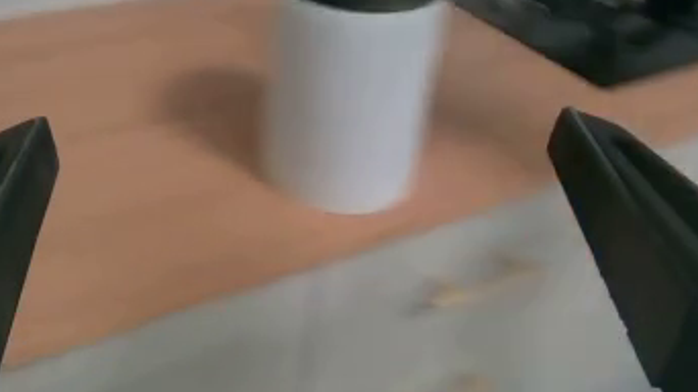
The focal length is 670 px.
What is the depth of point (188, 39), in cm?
87.6
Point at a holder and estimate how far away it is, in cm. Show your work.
Position in the image: (354, 88)
Opposite edges: (273, 74), (431, 89)
Span in the image = sqrt((431 - 273)^2 + (89 - 74)^2) = 159 px
Physical span ≈ 13.5 cm
Depth = focal length * physical span / span in the image = 670 * 13.5 / 159 = 56.9 cm
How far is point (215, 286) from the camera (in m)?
0.538
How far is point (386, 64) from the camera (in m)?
0.521
